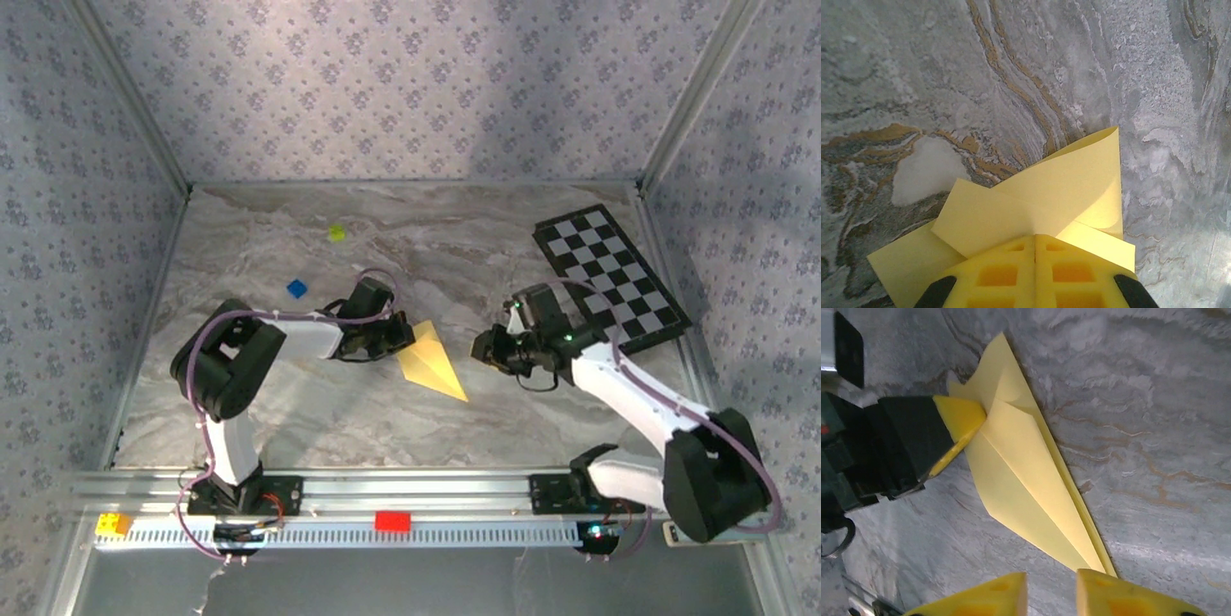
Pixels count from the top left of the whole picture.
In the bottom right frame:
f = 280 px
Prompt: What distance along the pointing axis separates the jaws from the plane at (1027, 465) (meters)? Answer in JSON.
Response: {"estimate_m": 0.117}

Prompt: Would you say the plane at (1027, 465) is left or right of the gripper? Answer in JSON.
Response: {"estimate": "left"}

